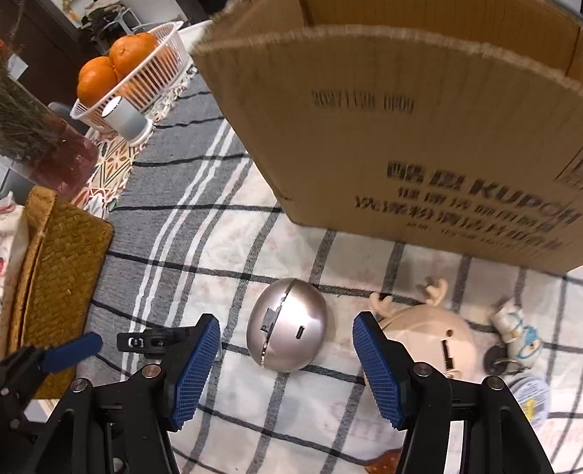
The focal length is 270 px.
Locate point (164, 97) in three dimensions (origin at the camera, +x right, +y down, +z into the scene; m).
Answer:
(-0.201, -0.226, 0.349)

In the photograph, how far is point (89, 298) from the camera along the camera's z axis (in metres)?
0.241

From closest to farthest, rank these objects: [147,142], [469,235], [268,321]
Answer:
[469,235] → [268,321] → [147,142]

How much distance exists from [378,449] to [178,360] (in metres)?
0.153

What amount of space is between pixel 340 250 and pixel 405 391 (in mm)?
131

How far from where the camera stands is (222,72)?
0.247 ft

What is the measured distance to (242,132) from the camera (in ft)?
0.350

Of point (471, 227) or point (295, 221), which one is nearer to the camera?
point (471, 227)

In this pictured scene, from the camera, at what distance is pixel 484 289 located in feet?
0.497

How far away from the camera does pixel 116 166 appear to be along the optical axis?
1.064 feet

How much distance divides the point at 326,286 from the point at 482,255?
4.55 inches

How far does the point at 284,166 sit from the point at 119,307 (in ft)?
0.761

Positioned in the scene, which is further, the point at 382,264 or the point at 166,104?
the point at 166,104

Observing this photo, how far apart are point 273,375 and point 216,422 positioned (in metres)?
0.066

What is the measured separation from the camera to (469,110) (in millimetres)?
59

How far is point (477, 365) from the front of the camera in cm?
13.5

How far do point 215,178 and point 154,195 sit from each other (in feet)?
0.268

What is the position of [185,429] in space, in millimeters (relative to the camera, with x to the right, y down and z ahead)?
(-89, 163, 170)

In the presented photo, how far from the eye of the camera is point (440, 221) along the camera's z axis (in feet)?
0.420

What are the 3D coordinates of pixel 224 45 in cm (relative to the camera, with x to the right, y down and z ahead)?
(-2.0, -6.0, 6.6)

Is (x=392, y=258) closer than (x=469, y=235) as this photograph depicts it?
No

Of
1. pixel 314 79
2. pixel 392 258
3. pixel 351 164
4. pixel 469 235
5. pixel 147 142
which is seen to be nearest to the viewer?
pixel 314 79

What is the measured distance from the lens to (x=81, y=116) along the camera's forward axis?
303mm
